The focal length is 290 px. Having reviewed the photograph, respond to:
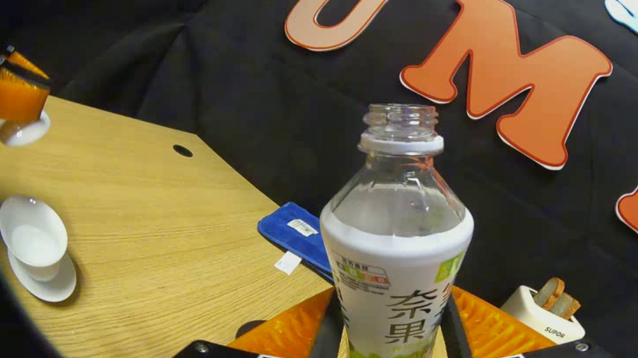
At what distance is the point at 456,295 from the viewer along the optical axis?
0.112m

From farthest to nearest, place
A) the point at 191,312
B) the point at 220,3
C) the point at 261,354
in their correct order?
the point at 220,3 → the point at 191,312 → the point at 261,354

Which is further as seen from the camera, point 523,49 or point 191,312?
point 523,49

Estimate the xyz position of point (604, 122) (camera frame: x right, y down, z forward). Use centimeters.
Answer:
(48.2, -11.0, 28.4)

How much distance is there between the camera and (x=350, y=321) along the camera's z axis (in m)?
0.108

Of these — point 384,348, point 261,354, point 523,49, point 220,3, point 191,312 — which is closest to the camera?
point 261,354

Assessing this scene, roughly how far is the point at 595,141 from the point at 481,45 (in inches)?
11.49

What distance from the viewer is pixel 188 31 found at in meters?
0.627

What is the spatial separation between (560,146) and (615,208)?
0.592 ft

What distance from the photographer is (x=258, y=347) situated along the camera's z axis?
0.088 meters

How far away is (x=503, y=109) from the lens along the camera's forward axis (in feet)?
1.252

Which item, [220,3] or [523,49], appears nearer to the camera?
[523,49]

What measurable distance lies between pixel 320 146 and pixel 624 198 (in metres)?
0.610

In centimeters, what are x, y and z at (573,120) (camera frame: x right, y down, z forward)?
(42.1, -11.4, 31.7)

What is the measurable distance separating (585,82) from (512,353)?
1.747ft

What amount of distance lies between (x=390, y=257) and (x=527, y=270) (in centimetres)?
48.7

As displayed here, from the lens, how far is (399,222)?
0.269 ft

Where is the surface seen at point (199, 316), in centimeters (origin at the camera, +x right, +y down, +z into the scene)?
(-14.5, 17.1, 25.9)

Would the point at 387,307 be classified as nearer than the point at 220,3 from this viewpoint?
Yes

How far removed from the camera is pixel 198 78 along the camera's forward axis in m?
0.676

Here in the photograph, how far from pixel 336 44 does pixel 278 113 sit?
209 mm

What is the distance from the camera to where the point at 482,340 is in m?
0.074

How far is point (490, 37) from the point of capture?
37.8 cm
